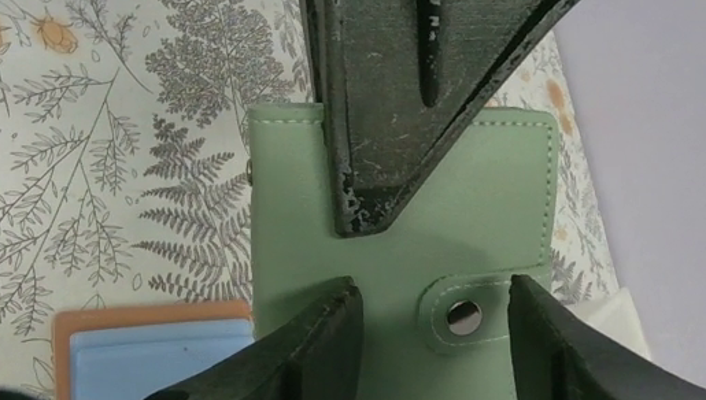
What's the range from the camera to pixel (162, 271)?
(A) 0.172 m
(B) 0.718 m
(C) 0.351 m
C
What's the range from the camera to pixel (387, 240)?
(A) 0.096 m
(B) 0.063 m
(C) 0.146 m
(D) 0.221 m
C
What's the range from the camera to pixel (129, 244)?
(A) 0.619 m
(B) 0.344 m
B
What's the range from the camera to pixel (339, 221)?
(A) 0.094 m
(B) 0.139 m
B
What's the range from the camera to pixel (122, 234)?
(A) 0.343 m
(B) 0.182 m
A
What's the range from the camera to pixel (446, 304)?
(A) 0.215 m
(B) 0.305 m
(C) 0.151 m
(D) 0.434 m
C
